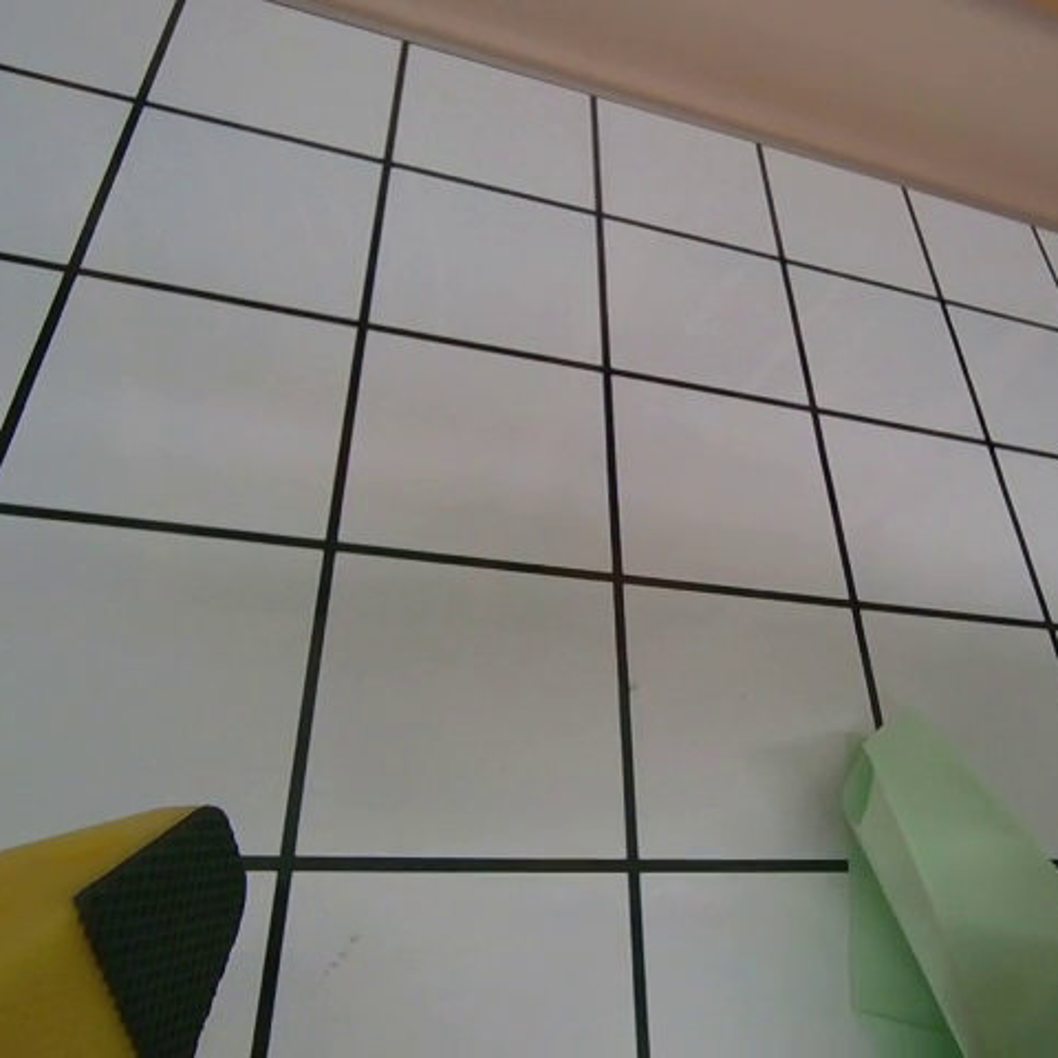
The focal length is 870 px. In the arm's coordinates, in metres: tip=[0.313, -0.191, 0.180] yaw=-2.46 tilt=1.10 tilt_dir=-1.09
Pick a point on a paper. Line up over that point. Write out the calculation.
Paper: pixel (970, 968)
Going straight down, the gripper lands at: (418, 1009)
Offset right in the image ≈ 0.162 m
Offset up in the image ≈ 0.015 m
Image right, in the arm's axes = (cos(yaw), sin(yaw)) = (cos(-2.46), sin(-2.46)) = (-0.777, -0.630)
Image up, in the arm's axes = (-sin(yaw), cos(yaw)) = (0.630, -0.777)
Move = offset right · image right + offset up · image up = 0.162 · (-0.777, -0.630) + 0.015 · (0.630, -0.777) = (-0.116, -0.114) m
New position = tip + move = (0.313, -0.191) + (-0.116, -0.114) = (0.197, -0.305) m
Distance to move = √((-0.116)² + (-0.114)²) = 0.163 m
Lined up before the move (within 0.02 m)? 0.163 ≥ 0.02, so no
